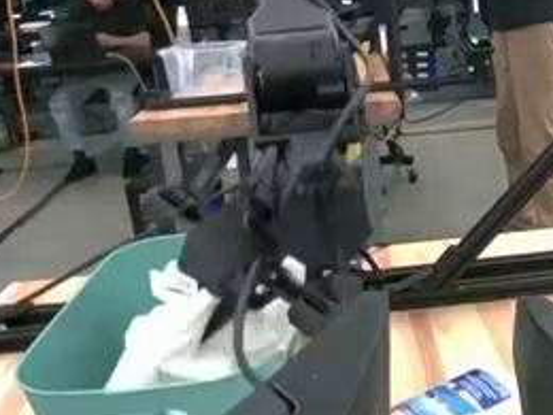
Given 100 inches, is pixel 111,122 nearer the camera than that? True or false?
false
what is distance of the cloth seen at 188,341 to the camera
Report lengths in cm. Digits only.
54.6
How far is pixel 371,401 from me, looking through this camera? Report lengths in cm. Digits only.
7.8
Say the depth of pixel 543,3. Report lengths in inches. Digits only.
72.4
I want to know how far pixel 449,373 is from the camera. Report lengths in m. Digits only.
0.621
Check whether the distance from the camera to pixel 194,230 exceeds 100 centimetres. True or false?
false
